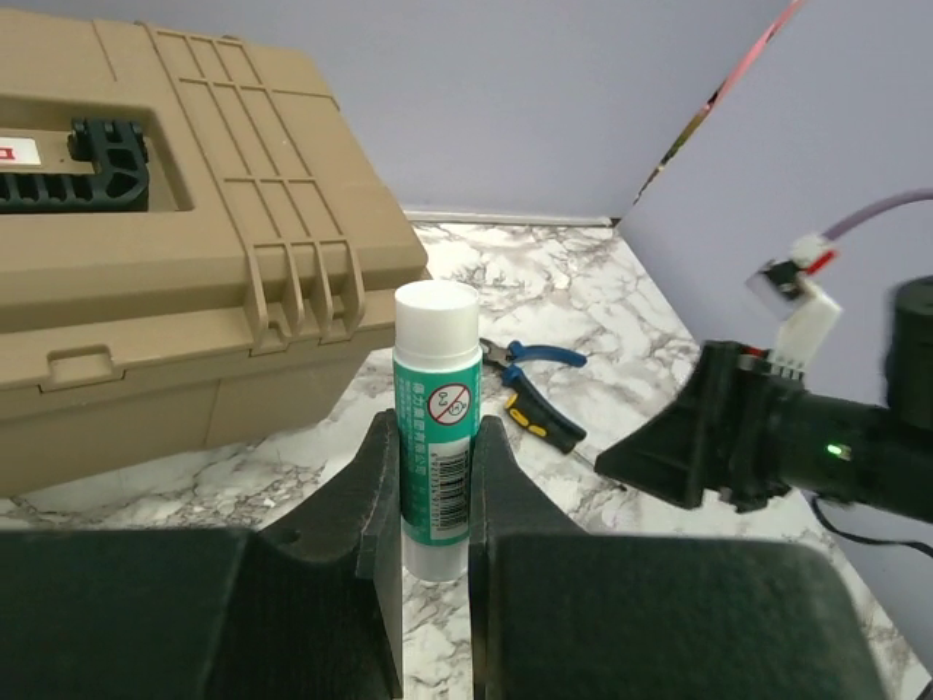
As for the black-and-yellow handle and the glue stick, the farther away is the black-and-yellow handle.
